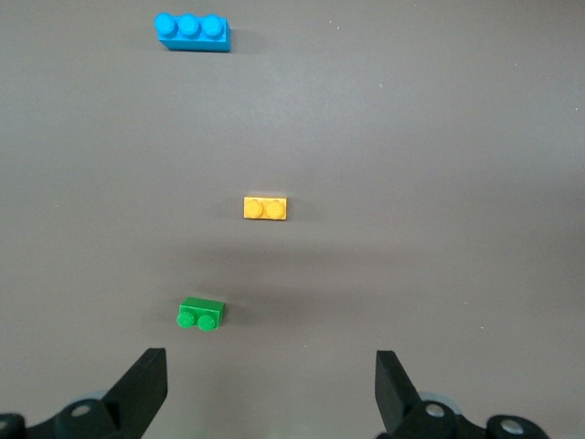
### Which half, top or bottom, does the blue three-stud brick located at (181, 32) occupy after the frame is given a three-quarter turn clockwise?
bottom

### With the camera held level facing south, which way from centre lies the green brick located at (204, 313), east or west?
east

